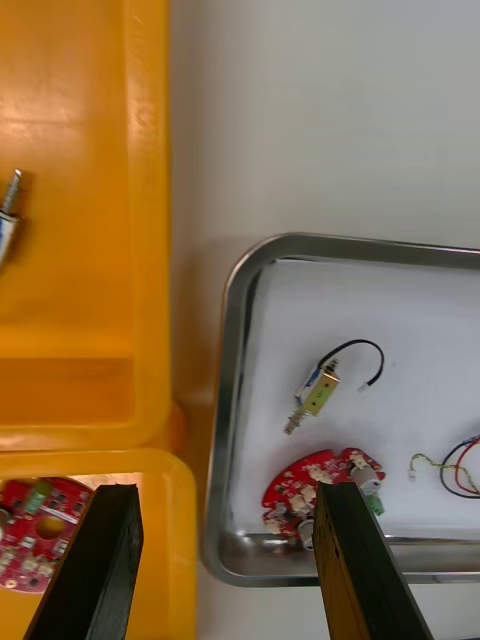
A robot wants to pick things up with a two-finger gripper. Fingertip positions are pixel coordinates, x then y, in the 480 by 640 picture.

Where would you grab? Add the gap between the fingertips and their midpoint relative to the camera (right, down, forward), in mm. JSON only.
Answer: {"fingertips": [[286, 384], [329, 405]], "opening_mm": 35, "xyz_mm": [52, 57, 265]}

